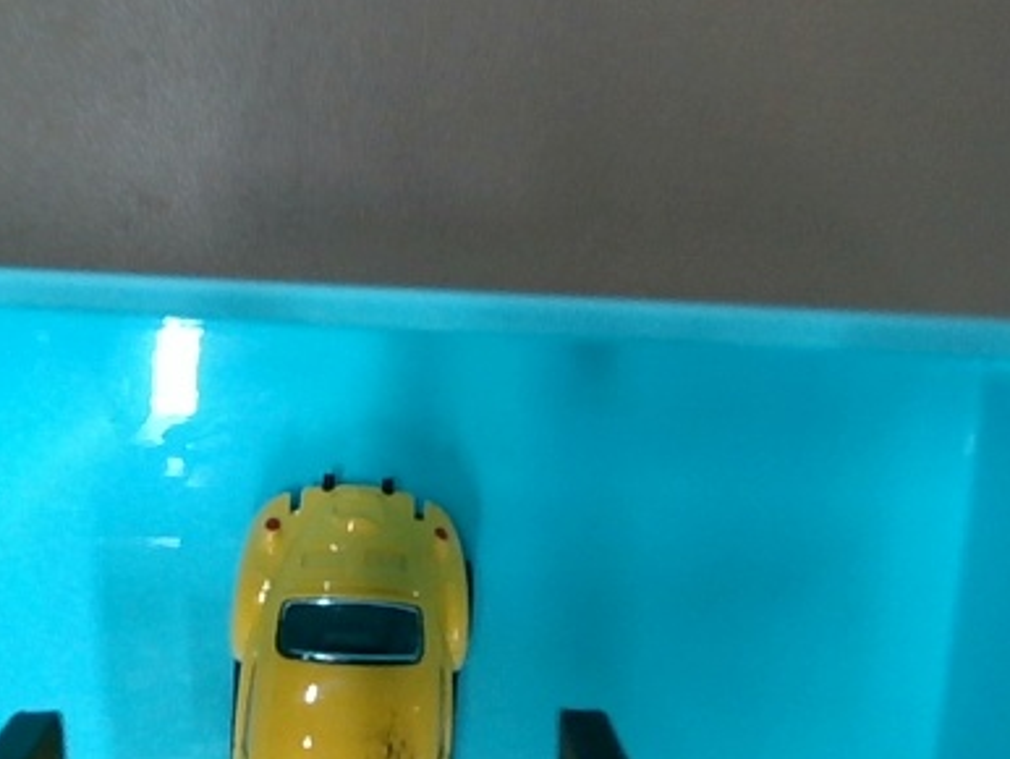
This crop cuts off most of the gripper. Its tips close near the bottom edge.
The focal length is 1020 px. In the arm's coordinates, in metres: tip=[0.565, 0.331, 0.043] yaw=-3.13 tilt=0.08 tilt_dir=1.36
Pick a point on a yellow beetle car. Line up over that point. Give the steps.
Yellow beetle car: at (344, 757)
Where the gripper would land: (310, 745)
Error right in the picture ≈ 0.005 m
Error up in the picture ≈ 0.000 m
Picture right, in the arm's axes = (cos(yaw), sin(yaw)) = (cos(-3.13), sin(-3.13)) = (-1.000, -0.012)
Picture up, in the arm's axes = (-sin(yaw), cos(yaw)) = (0.012, -1.000)
Move = error right × picture right + error up × picture up = 0.005 × (-1.000, -0.012) + 0.000 × (0.012, -1.000) = (-0.005, 0.000) m
Target = tip + move = (0.565, 0.331) + (-0.005, 0.000) = (0.560, 0.331) m
Distance to move = √((-0.005)² + 0.000²) = 0.005 m
Lined up before moving (within 0.02 m)? 0.005 < 0.02, so yes
